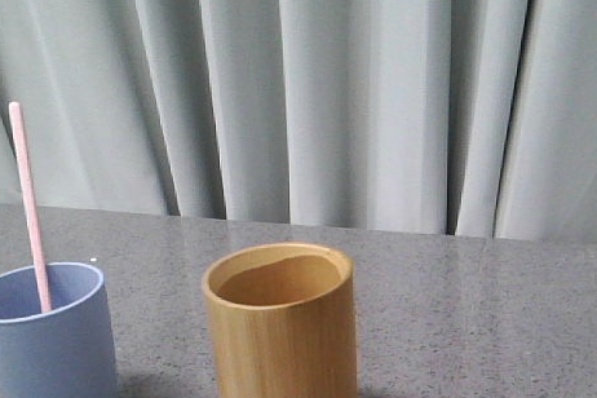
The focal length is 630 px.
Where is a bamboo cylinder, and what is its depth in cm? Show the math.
Position in the image: (300, 376)
Opposite edges: (219, 381), (355, 359)
Apparent span = √((355 - 219)² + (381 - 359)²) = 138 px
Actual span ≈ 7.3 cm
Distance from the camera = focal length · actual span / apparent span = 630 · 7.3 / 138 = 33.3 cm
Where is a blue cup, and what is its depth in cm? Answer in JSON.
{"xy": [51, 362], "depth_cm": 36.7}
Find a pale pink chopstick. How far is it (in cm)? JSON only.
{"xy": [16, 116], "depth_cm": 40.4}
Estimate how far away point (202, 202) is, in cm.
80.4
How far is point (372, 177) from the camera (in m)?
0.731
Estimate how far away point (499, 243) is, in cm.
68.6
